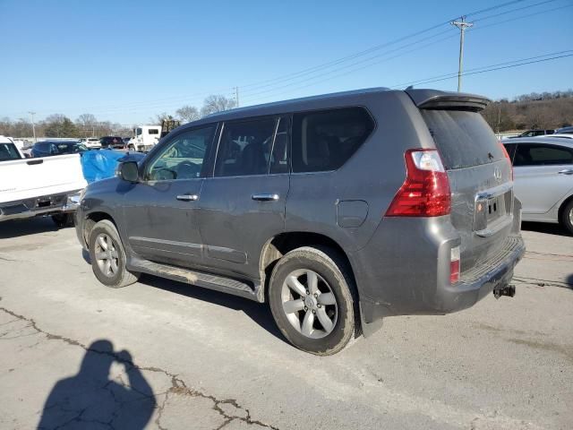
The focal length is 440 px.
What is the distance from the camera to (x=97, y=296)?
203 inches

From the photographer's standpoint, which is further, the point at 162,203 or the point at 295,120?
the point at 162,203

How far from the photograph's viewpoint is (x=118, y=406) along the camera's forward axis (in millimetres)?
2971

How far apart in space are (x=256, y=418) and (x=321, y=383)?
0.57 metres

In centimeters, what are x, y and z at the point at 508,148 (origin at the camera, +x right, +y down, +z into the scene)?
(400, -120, 797)

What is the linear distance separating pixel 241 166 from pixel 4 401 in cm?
249

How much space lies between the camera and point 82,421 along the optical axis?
284 centimetres

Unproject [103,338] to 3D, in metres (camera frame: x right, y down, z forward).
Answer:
(-1.67, 1.12, 4.02)

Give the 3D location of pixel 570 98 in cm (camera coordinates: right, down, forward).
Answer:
(3352, -1367, 5203)

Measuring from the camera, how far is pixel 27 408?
3004 millimetres

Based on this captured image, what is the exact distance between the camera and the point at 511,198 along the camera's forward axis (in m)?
3.86

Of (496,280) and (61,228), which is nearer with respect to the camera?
(496,280)

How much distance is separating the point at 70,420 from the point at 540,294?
4.46 meters

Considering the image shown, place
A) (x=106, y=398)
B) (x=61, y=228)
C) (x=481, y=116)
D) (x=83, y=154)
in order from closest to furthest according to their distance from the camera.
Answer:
(x=106, y=398) → (x=481, y=116) → (x=61, y=228) → (x=83, y=154)

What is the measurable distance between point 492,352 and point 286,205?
199 centimetres

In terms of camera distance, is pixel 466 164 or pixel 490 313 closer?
pixel 466 164

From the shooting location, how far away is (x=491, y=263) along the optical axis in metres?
3.35

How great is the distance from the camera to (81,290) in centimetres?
539

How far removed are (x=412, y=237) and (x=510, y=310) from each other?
2081 millimetres

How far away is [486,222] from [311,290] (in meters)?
1.41

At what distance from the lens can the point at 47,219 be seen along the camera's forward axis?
36.8 ft

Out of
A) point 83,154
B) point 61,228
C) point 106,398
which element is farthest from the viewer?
point 83,154

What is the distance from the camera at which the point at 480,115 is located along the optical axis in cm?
388
